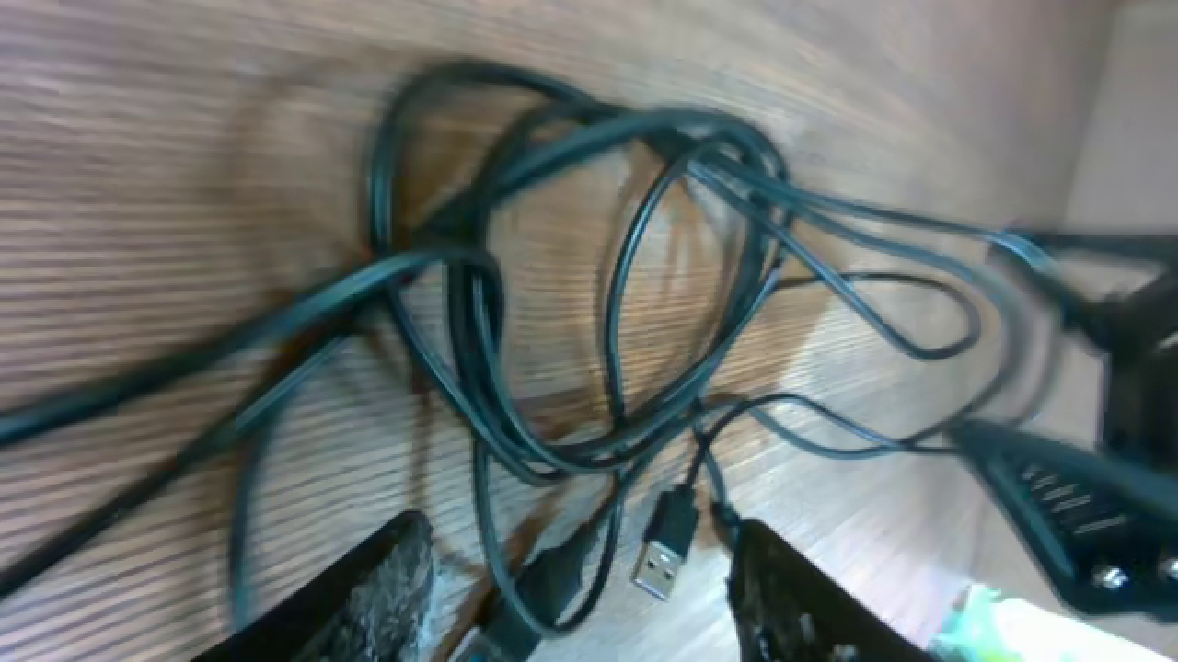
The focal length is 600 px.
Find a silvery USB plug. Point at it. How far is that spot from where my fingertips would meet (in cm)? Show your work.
Where the fingertips would meet: at (584, 544), depth ~ 9.5 cm
Silvery USB plug: at (663, 550), depth ~ 18.6 cm
Forward = object depth - fingertip depth = 18.6 - 9.5 = 9.1 cm
Right of the fingertips ~ 2.4 cm
Down from the fingertips ~ 3.4 cm
Distance = sqrt(forward**2 + right**2 + down**2) = sqrt(9.1**2 + 2.4**2 + 3.4**2) = 10.0 cm
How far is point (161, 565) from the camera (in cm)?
9.5
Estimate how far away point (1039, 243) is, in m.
0.246
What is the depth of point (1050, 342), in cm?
76.0
